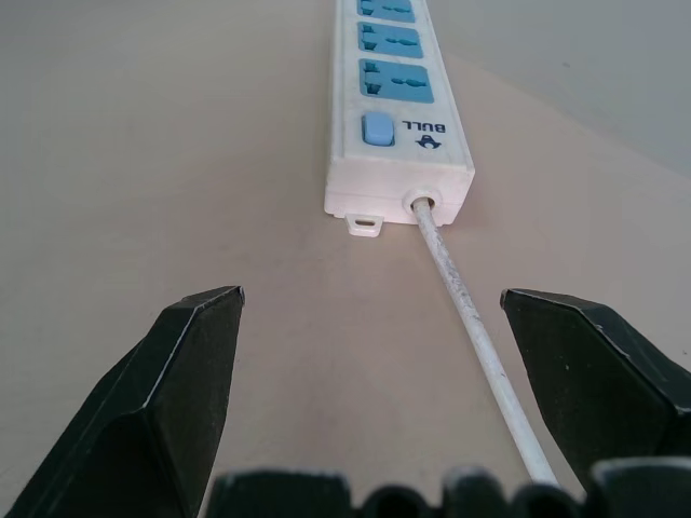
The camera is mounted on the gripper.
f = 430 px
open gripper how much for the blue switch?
0.5 inches.

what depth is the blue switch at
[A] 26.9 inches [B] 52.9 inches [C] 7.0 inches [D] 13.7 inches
[C] 7.0 inches

